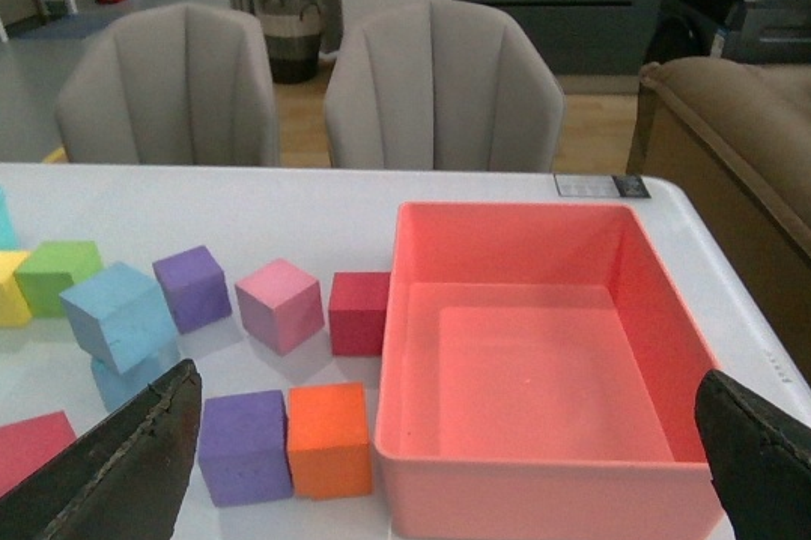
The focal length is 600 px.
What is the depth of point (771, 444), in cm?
8.2
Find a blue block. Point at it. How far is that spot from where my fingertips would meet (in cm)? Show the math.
Where the fingertips would meet: at (446, 386), depth ≈ 10.0 cm
Blue block: at (116, 312), depth ≈ 48.5 cm
Ahead = object depth − fingertip depth = 48.5 − 10.0 = 38.5 cm
Right of the fingertips ≈ -23.8 cm
Down from the fingertips ≈ 2.6 cm
Total distance = √(ahead² + right² + down²) = √(38.5² + (-23.8)² + 2.6²) = 45.3 cm
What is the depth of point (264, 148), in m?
1.167
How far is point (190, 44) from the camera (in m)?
1.184
